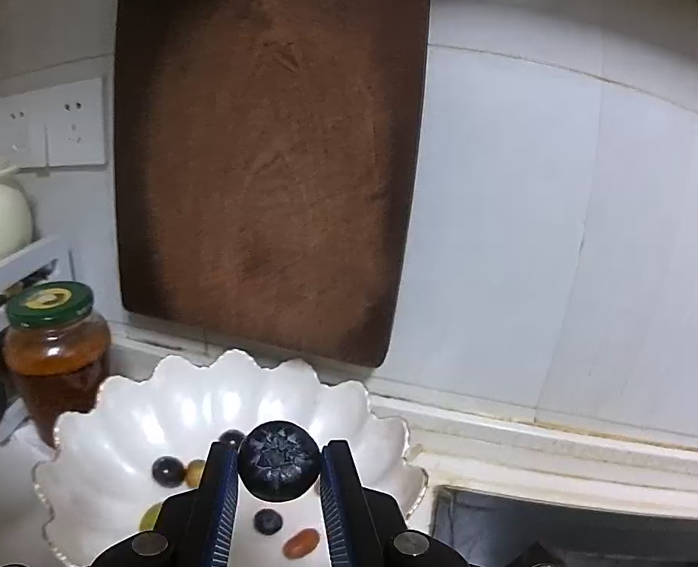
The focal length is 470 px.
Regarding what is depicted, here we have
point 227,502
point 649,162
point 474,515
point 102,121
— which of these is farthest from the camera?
point 102,121

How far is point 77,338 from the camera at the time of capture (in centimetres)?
33.5

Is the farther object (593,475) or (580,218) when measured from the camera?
(593,475)

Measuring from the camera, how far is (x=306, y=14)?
1.001 feet

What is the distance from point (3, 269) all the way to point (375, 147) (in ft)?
1.109

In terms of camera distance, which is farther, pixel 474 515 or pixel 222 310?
pixel 222 310

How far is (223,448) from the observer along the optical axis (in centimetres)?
10.8

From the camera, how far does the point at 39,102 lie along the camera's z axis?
1.291 ft

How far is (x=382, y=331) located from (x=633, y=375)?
0.246m

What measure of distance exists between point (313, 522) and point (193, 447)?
0.130 metres

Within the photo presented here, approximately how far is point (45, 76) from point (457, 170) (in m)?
0.421

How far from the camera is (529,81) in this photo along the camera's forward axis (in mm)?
316

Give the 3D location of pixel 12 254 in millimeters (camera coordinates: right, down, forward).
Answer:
(-329, -37, 376)

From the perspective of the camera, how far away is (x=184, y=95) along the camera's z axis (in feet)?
1.130

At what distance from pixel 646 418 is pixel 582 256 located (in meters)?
0.187

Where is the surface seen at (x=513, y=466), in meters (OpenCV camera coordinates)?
(0.166, 0.173, 0.414)

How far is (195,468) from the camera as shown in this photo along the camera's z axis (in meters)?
0.331

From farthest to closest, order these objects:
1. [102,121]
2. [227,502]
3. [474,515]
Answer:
[102,121] → [474,515] → [227,502]

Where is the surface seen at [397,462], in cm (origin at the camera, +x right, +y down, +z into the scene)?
(4.0, 13.6, 34.0)

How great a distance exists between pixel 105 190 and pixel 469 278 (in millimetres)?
357

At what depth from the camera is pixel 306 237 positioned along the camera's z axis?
0.365 meters

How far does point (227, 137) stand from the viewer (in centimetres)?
35.1
